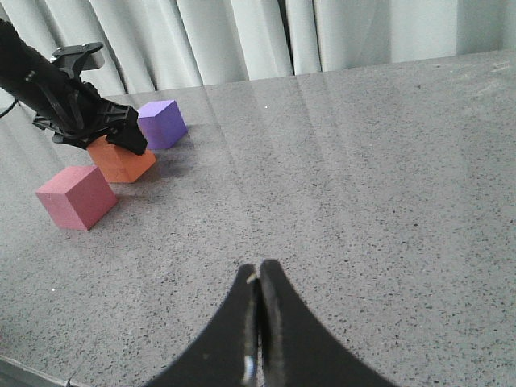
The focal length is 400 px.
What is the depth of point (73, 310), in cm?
38.5
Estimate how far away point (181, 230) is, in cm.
44.7
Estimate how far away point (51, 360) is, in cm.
34.0
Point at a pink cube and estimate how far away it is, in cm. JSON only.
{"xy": [77, 197], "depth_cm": 47.9}
